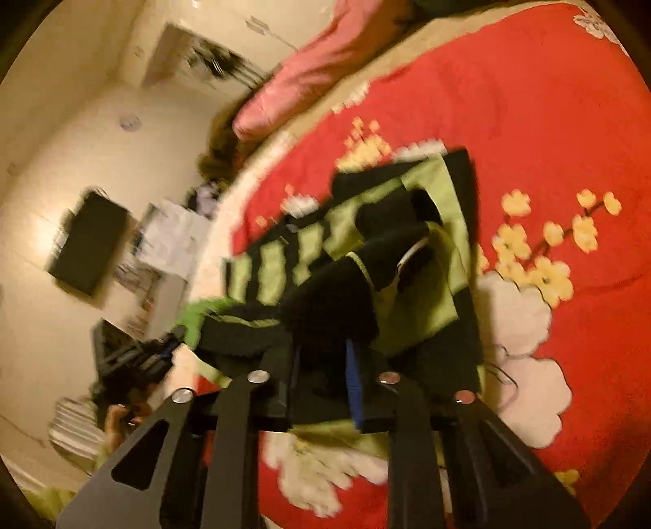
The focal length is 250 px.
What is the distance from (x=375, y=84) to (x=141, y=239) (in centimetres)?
182.2

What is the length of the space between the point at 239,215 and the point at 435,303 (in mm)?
710

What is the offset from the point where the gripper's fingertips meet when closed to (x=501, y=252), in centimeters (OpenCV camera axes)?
(11.7, -4.6, 0.6)

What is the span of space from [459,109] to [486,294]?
8.10 inches

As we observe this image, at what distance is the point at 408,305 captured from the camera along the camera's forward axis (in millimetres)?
154

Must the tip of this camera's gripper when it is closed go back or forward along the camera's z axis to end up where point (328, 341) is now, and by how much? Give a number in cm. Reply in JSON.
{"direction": "back", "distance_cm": 2.1}

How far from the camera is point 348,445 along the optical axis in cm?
15.2

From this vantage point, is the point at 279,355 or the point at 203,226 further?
the point at 203,226

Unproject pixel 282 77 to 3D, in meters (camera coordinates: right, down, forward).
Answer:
(-0.147, -0.677, 0.689)

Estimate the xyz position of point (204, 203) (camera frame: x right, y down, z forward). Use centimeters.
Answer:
(-96.4, -51.8, 180.6)

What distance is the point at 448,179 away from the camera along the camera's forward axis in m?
0.181

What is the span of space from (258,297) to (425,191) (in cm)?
27.7

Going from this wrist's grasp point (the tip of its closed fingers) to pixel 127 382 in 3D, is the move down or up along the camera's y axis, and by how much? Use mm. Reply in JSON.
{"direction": "down", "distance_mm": 123}

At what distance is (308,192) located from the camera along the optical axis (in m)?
0.393

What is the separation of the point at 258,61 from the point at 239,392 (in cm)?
285.1

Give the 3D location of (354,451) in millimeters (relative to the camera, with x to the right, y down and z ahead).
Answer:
(23, 138, 149)

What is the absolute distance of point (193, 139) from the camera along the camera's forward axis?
2289mm

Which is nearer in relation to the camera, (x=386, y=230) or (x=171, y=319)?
(x=386, y=230)

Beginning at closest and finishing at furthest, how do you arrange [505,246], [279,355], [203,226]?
[279,355] → [505,246] → [203,226]

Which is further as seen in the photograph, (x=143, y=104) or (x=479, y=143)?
(x=143, y=104)

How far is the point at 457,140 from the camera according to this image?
0.195 m

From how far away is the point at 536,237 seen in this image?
0.381 feet

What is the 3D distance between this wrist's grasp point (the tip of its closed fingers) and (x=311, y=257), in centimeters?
15.8

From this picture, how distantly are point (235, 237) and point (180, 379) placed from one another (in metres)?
0.487

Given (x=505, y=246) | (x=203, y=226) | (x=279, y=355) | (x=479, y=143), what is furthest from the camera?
(x=203, y=226)

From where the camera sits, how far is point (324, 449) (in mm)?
171

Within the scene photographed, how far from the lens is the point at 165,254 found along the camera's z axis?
1518mm
